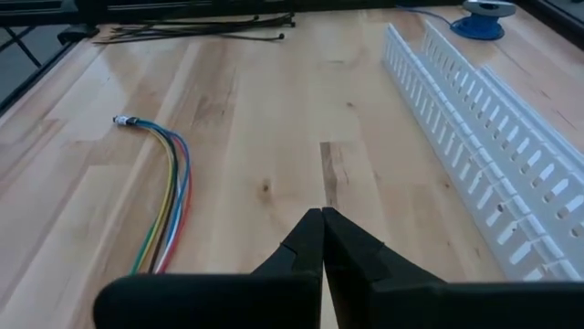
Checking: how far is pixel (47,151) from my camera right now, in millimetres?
around 297 millimetres
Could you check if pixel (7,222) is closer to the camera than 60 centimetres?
yes
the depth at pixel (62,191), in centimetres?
around 26.2 centimetres
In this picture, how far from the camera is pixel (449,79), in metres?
around 0.328 metres
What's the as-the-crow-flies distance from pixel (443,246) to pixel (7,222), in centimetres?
around 34.5 centimetres
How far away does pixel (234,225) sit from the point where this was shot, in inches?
around 9.1 inches
